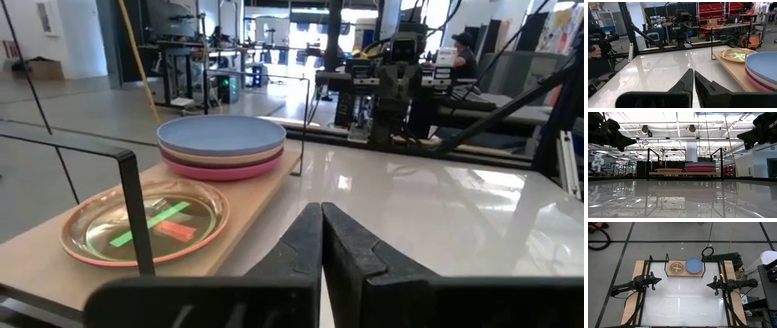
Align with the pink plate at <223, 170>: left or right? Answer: left
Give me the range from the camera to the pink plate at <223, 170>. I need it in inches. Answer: around 16.0 inches
